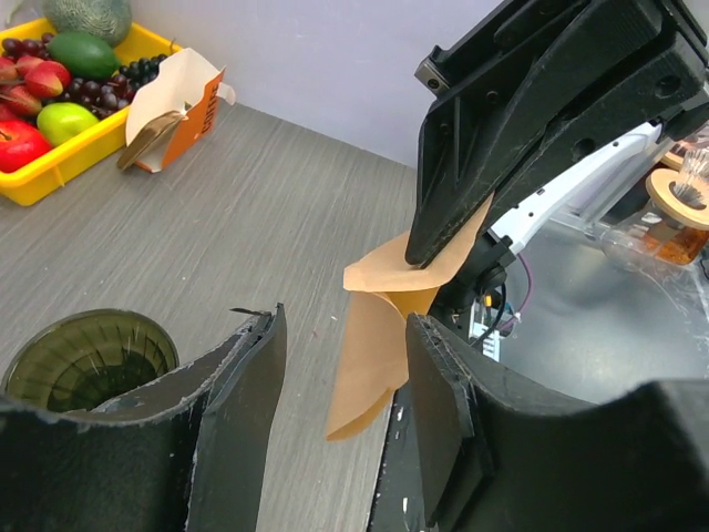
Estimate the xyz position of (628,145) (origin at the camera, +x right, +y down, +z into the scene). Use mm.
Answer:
(285, -128, 448)

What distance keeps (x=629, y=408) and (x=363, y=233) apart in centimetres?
62.3

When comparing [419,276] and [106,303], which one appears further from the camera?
[106,303]

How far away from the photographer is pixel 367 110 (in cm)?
75.4

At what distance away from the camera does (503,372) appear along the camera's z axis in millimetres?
91

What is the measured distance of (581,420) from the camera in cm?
4.3

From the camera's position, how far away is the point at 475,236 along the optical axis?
179mm

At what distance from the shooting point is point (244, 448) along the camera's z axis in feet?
0.308

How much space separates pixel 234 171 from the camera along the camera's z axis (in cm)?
66.8

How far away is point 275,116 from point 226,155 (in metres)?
0.144

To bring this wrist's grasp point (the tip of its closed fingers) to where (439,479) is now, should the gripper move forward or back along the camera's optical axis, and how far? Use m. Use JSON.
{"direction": "back", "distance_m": 0.050}

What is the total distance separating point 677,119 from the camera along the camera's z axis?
420 millimetres

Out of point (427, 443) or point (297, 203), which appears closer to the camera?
point (427, 443)

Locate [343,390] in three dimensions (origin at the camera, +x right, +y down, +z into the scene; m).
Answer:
(-0.005, 0.055, 0.195)

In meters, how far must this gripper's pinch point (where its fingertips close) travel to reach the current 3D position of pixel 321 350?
0.388

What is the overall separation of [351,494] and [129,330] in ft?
0.900

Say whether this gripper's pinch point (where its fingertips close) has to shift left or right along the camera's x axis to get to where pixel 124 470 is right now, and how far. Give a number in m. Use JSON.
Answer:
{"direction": "left", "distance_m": 0.023}

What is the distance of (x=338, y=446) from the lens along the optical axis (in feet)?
1.528

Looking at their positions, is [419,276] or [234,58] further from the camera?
[234,58]

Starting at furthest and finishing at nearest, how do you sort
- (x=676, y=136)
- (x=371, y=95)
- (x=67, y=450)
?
(x=371, y=95) > (x=676, y=136) > (x=67, y=450)

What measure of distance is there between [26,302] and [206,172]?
291mm

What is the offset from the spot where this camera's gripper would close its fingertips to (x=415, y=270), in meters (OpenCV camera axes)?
(0.029, -0.017, 0.033)

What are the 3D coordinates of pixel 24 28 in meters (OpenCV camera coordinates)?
(-0.493, -0.358, 0.644)

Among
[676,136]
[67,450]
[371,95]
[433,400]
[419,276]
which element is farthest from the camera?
[371,95]

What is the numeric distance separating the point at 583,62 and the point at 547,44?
0.018m

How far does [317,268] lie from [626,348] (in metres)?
0.481

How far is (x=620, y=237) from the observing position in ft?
2.563
